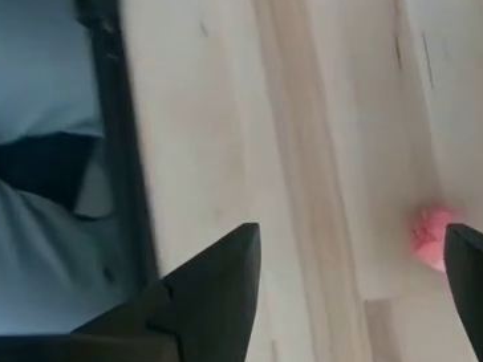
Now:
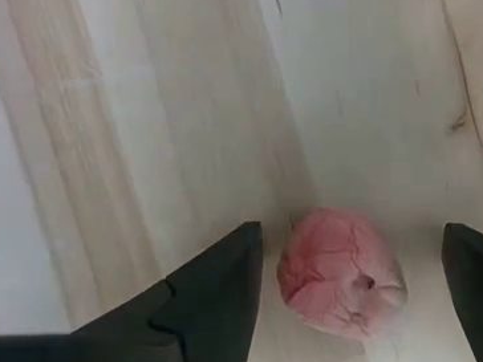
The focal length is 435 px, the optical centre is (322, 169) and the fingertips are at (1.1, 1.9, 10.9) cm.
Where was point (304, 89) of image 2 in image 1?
[442, 133]
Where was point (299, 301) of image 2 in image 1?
[422, 253]
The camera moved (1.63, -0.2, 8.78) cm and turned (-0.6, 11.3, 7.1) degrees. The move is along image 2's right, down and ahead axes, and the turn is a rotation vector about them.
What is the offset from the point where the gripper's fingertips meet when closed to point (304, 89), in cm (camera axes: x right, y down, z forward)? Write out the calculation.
Same point in image 1: (442, 133)
Lens distortion: small
Without the rotation = (442, 133) rotated by (0.6, -11.3, -7.1) degrees = (348, 121)
Shift in x = 348 - 304 = 44 px
Pixels from centre = 348 - 322 = 26 px
Depth = (focal length * move right - pixels from centre * move ahead) / shift = (435 * 1.63 - 26 * 8.78) / 44 = (709.05 - 228.28) / 44 = 480.77 / 44 = 10.9 cm
Right of the camera = (x - centre x) * depth / focal length = (304 - 322) * 10.9 / 435 = -0.5 cm
Down from the camera = (y - centre y) * depth / focal length = (89 - 169) * 10.9 / 435 = -2.0 cm
Offset = (right, down, depth) - fingertips = (-0.5, -2.0, 10.9) - (1.1, 1.9, 10.9) = (-1.6, -3.9, 0.0) cm
Between the fingers? no
